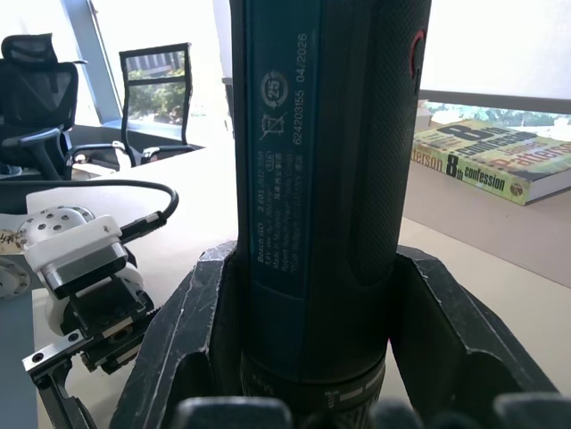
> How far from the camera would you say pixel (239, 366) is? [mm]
Around 82 mm.
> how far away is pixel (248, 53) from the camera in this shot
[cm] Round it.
6 cm or so.
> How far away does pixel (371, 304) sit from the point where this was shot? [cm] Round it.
Around 7 cm.
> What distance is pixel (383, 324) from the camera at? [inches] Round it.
I'd estimate 3 in.
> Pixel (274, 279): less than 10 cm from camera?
yes
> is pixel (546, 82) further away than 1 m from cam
no
